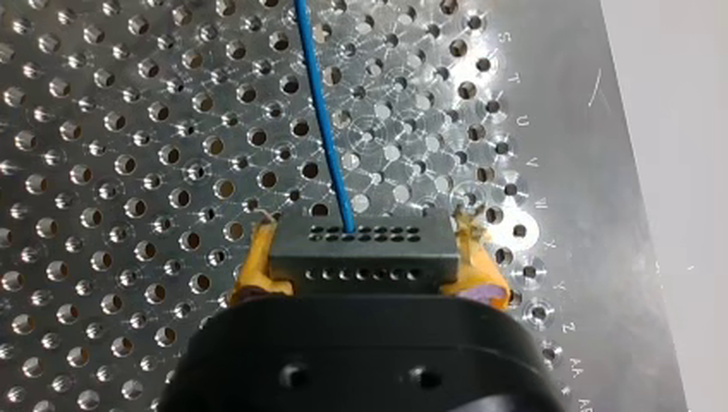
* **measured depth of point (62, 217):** 0.234 m
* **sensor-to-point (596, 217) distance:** 0.249 m
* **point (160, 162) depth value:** 0.236 m
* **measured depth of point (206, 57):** 0.237 m
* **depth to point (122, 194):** 0.235 m
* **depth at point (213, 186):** 0.238 m
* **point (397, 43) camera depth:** 0.243 m
